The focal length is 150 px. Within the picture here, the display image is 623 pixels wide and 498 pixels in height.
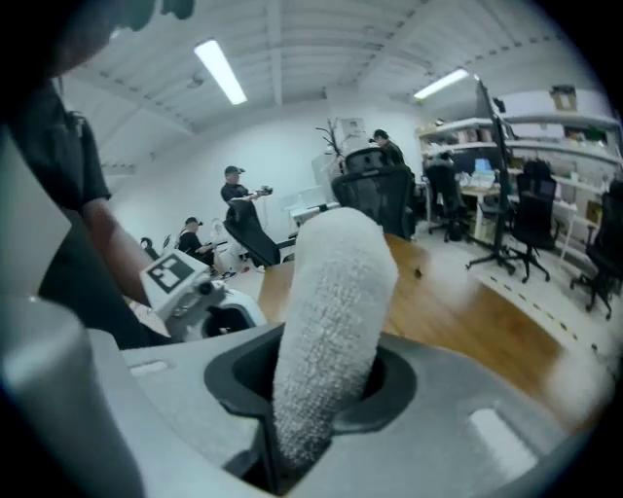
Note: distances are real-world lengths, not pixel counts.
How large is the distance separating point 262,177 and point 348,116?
6.700 ft

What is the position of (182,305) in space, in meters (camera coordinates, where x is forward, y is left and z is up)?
(0.145, 0.169, -0.072)

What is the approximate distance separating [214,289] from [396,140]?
3.72 metres

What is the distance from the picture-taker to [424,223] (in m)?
2.40

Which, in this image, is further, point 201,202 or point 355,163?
point 201,202

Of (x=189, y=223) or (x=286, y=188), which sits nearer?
(x=189, y=223)

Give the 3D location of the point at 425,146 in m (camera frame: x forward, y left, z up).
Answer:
(2.427, -2.554, 2.357)

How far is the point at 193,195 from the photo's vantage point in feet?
7.57

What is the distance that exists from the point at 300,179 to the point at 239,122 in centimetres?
164.2

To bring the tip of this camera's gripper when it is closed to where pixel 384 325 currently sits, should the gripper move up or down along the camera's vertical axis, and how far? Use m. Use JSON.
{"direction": "down", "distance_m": 0.106}

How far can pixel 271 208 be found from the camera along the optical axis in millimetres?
2625

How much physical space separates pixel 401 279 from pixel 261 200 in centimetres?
266.3

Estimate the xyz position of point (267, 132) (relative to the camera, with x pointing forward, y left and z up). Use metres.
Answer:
(2.197, 0.844, 2.145)

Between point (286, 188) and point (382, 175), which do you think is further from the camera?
point (286, 188)

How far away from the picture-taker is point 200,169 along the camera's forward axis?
218.9 centimetres

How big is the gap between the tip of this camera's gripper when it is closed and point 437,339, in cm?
28.2

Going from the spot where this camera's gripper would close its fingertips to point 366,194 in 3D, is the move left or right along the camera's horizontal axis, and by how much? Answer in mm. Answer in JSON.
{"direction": "right", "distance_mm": 363}

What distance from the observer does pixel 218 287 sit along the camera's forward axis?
0.18m

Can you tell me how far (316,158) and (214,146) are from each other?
1965mm

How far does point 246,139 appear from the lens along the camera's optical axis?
7.153ft

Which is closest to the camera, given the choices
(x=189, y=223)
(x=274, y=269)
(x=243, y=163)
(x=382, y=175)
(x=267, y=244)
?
(x=274, y=269)

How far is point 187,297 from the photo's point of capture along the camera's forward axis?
155 millimetres

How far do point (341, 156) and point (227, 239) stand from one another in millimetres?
2442

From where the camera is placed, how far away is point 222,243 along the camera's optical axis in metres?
2.52

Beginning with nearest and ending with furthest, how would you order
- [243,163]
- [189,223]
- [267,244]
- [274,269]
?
[274,269]
[267,244]
[189,223]
[243,163]

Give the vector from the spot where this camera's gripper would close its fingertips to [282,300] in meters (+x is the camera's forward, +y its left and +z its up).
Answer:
(0.316, 0.085, -0.098)

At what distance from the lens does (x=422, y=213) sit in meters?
2.67
